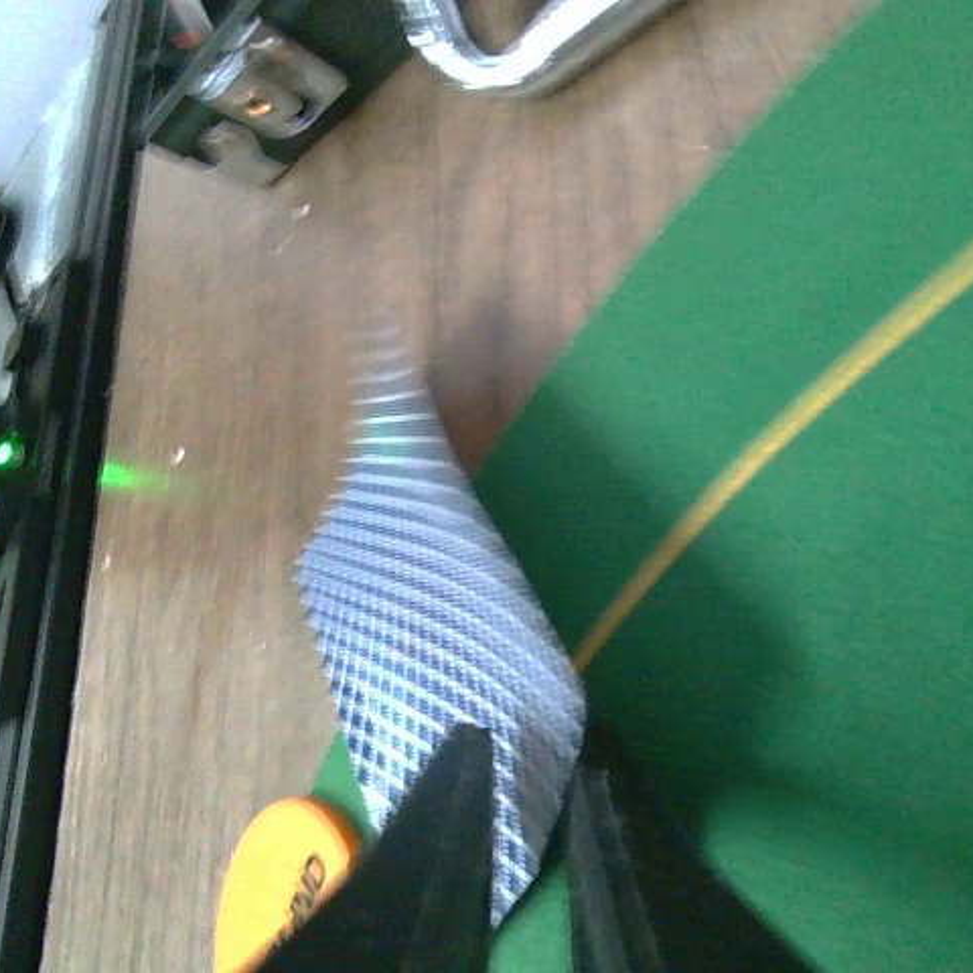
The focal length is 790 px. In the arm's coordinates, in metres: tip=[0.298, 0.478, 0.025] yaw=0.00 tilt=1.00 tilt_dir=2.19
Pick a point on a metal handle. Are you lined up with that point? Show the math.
Metal handle: pixel (568, 35)
Where the gripper would land, going straight down: (534, 771)
Offset right in the picture ≈ 0.008 m
Offset up in the picture ≈ 0.109 m
Picture right, in the arm's axes = (cos(yaw), sin(yaw)) = (cos(0.00), sin(0.00)) = (1.000, 0.000)
Picture up, in the arm's axes = (-sin(yaw), cos(yaw)) = (0.000, 1.000)
Move = offset right × picture right + offset up × picture up = 0.008 × (1.000, 0.000) + 0.109 × (0.000, 1.000) = (0.008, 0.109) m
New position = tip + move = (0.298, 0.478) + (0.008, 0.109) = (0.306, 0.587) m
Length of the move = √(0.008² + 0.109²) = 0.109 m
Lined up (within 0.02 m)? 0.109 ≥ 0.02, so no
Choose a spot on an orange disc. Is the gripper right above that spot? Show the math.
Orange disc: pixel (296, 850)
Where the gripper would land, going straight down: (534, 771)
Offset right in the picture ≈ -0.059 m
Offset up in the picture ≈ -0.014 m
Picture right, in the arm's axes = (cos(yaw), sin(yaw)) = (cos(0.00), sin(0.00)) = (1.000, 0.000)
Picture up, in the arm's axes = (-sin(yaw), cos(yaw)) = (0.000, 1.000)
Move = offset right × picture right + offset up × picture up = -0.059 × (1.000, 0.000) + (-0.014) × (0.000, 1.000) = (-0.059, -0.014) m
New position = tip + move = (0.298, 0.478) + (-0.059, -0.014) = (0.239, 0.464) m
Length of the move = √((-0.059)² + (-0.014)²) = 0.061 m
Lined up (within 0.02 m)? 0.061 ≥ 0.02, so no
